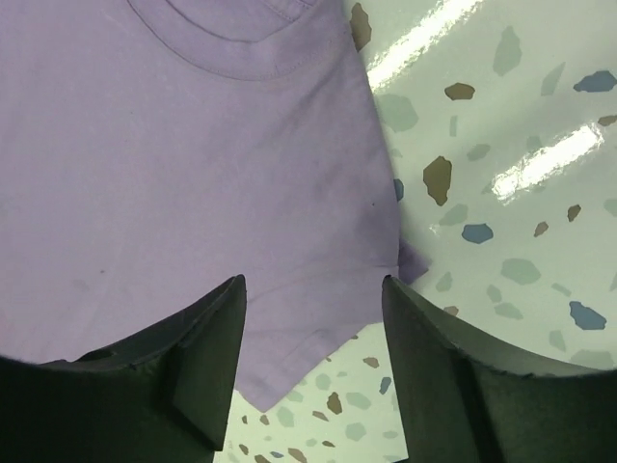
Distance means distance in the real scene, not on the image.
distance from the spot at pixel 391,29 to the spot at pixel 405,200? The segment joining the spot at pixel 391,29 and the spot at pixel 405,200 has a length of 88mm.
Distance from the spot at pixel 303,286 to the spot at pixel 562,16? The 3D distance between the spot at pixel 562,16 and the spot at pixel 303,286 comes to 200mm.
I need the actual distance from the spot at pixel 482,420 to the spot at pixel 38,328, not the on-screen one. The distance of the spot at pixel 482,420 from the spot at pixel 38,328 is about 462mm.
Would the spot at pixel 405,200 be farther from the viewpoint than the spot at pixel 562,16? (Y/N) Y
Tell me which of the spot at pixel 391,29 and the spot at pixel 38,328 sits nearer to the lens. The spot at pixel 391,29 and the spot at pixel 38,328 differ in depth, and the closer of them is the spot at pixel 391,29.
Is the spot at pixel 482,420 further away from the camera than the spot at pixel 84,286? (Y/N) N
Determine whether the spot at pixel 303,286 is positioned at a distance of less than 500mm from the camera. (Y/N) Y
